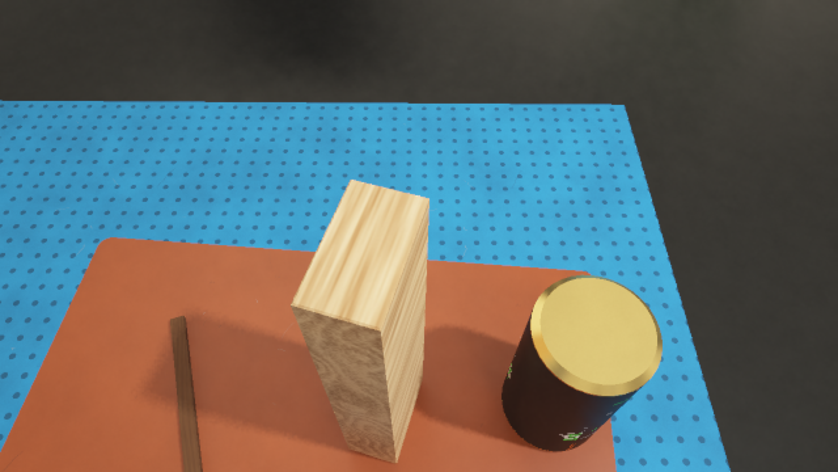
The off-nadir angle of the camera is 34 degrees.
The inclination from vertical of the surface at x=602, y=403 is 0 degrees.
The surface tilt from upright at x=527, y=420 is 0 degrees.
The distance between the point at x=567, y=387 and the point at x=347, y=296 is 0.135 m.
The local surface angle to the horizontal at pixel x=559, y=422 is 90 degrees.
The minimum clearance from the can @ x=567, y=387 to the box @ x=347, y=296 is 0.055 m.
